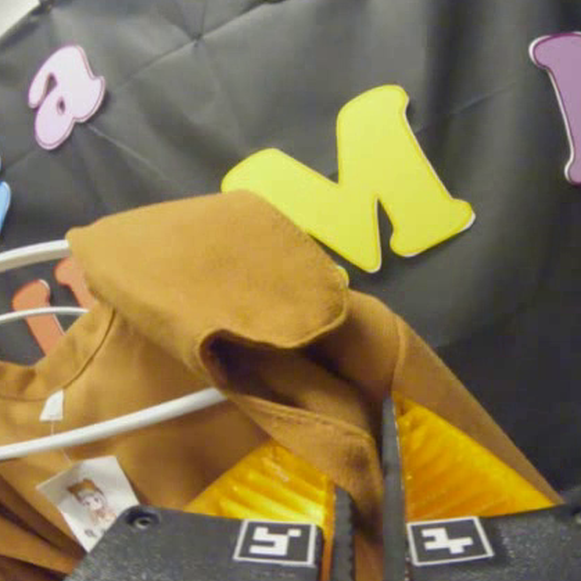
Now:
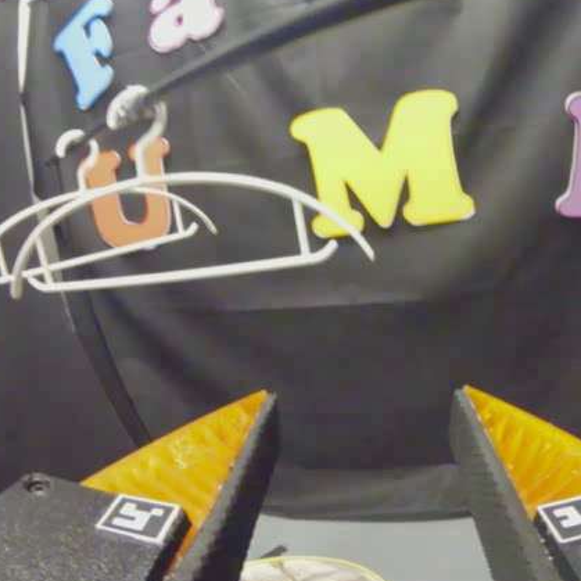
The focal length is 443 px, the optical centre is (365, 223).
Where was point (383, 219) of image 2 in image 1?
[370, 263]
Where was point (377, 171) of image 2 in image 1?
[342, 207]
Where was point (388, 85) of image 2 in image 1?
[320, 101]
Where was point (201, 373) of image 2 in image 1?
hidden
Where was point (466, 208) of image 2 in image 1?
[464, 215]
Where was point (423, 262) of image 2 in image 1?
[439, 295]
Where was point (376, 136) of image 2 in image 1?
[327, 166]
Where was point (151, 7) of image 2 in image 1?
[30, 101]
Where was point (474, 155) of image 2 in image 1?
[450, 150]
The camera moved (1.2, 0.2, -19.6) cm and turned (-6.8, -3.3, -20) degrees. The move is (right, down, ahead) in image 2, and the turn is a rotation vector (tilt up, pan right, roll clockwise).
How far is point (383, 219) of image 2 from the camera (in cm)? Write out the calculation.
Same point in image 1: (370, 263)
Lens distortion: small
Without the rotation = (370, 263) rotated by (6.8, 3.3, 20) degrees = (390, 215)
Disparity in x = 390 - 383 = 7 px, too small to triangulate
Depth: about 89.9 cm
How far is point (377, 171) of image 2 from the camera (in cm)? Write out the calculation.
Same point in image 1: (342, 207)
Lens distortion: too large to triangulate
Depth: about 88.6 cm
